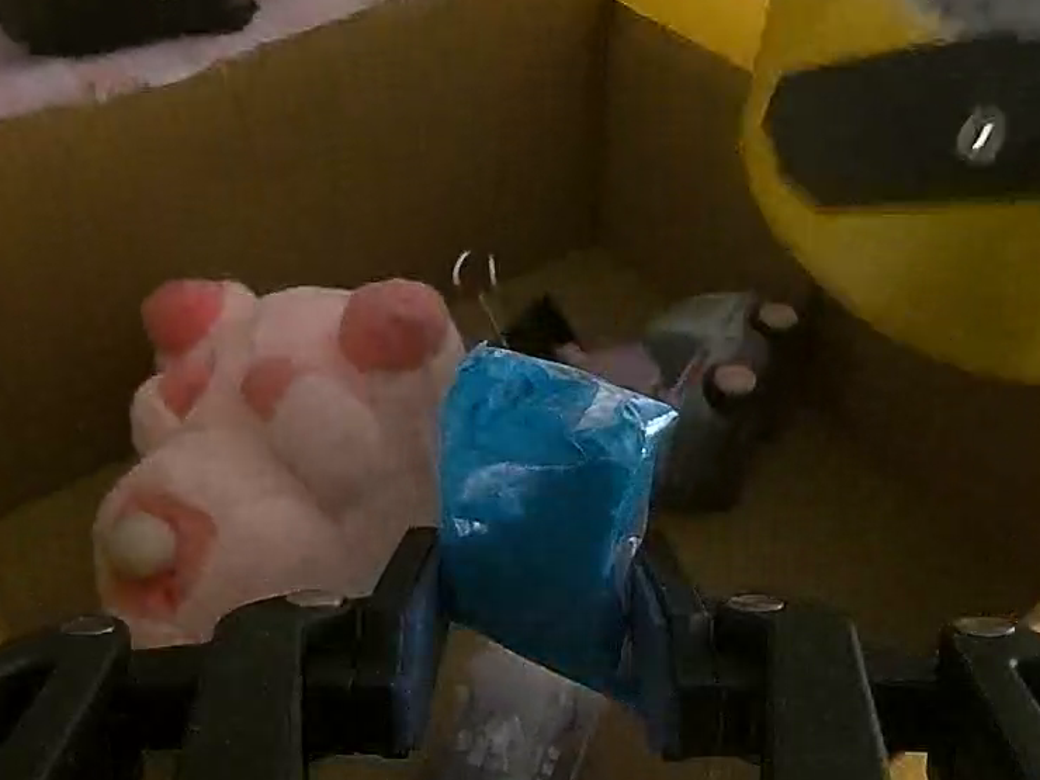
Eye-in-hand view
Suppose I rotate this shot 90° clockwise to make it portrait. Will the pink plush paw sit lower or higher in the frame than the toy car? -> higher
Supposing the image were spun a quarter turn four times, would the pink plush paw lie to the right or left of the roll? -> left
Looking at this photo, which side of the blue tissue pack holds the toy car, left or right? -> right
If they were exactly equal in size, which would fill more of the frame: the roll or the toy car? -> the roll
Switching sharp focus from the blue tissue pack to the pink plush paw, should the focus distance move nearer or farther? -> farther
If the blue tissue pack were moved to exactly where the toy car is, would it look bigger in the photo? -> no
